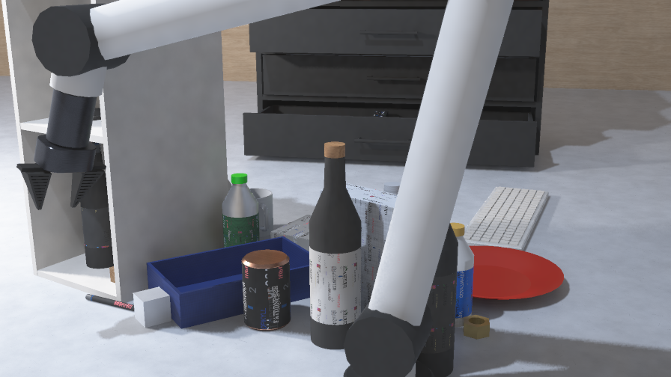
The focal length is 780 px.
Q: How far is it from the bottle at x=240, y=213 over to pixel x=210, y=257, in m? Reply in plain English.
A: ~0.10 meters
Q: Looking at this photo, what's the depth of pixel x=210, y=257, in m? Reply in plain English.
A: Approximately 1.39 meters.
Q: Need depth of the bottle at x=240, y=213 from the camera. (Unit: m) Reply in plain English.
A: About 1.41 meters.
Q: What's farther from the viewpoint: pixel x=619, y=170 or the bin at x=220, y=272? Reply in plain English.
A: Pixel x=619, y=170 lies farther out.
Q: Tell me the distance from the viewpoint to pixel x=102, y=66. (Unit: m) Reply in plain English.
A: Its depth is about 1.04 meters.
